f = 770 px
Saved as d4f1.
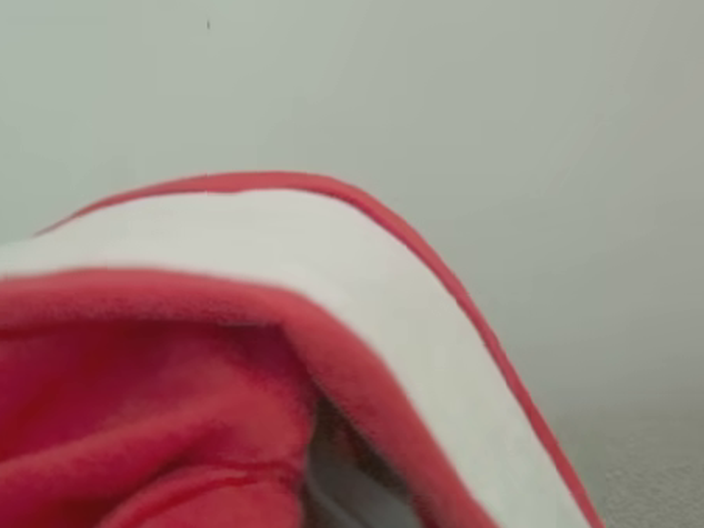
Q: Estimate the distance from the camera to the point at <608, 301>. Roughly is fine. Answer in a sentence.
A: I'd say 74 centimetres.
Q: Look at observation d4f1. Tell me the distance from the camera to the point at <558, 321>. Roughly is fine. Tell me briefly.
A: 74 centimetres.
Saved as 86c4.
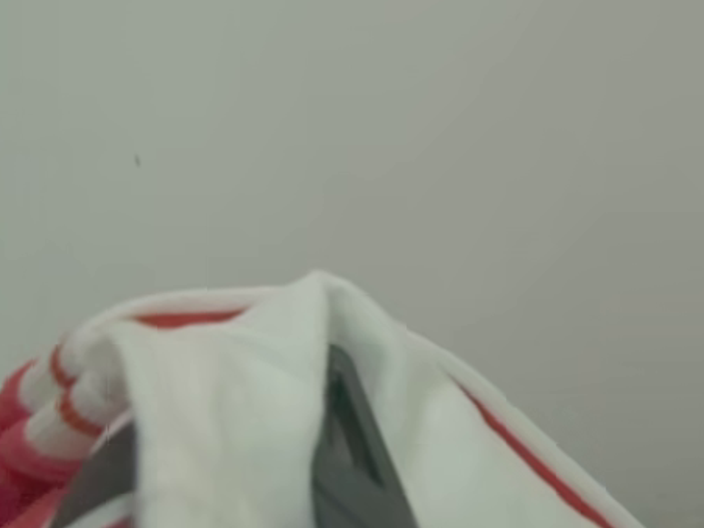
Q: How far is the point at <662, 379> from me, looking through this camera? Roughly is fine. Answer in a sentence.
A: The point at <662, 379> sits about 76 centimetres away.
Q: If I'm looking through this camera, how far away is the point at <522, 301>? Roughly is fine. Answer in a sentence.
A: It's about 72 centimetres away.
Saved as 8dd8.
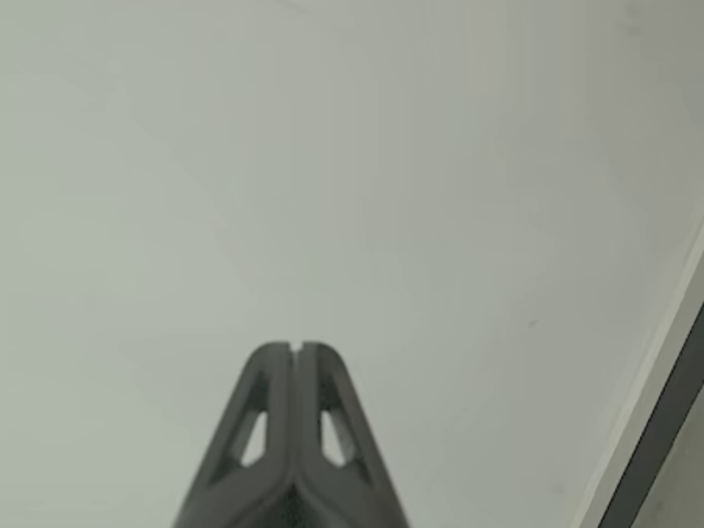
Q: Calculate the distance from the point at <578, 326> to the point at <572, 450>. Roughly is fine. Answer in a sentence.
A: That's roughly 15 centimetres.
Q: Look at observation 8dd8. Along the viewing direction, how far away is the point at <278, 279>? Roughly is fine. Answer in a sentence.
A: The point at <278, 279> sits about 68 centimetres away.
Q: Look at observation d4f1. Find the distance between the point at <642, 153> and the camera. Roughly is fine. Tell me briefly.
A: Around 70 centimetres.
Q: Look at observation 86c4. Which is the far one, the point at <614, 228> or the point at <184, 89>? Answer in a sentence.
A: It would be the point at <614, 228>.
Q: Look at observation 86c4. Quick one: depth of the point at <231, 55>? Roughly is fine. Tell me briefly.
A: About 62 centimetres from the camera.
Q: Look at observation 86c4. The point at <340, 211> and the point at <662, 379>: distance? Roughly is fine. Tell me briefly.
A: Just about 37 centimetres.
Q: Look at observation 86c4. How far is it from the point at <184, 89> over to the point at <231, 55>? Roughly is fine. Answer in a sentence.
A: It comes to 5 centimetres.
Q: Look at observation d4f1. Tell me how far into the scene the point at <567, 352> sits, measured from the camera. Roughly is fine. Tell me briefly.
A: Somewhere near 75 centimetres.
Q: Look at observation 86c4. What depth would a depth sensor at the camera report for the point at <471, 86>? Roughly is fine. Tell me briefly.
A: Roughly 67 centimetres.
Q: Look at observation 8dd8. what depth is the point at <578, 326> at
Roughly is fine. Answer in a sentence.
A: The camera is 73 centimetres from the point at <578, 326>.
